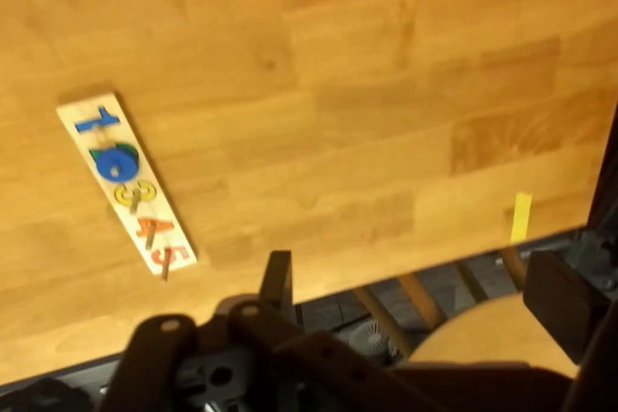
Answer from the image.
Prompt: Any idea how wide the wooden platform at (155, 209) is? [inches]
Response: Approximately 2.3 inches.

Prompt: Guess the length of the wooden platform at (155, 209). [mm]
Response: Maybe 213 millimeters.

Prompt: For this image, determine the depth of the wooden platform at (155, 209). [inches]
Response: Roughly 18.9 inches from the viewpoint.

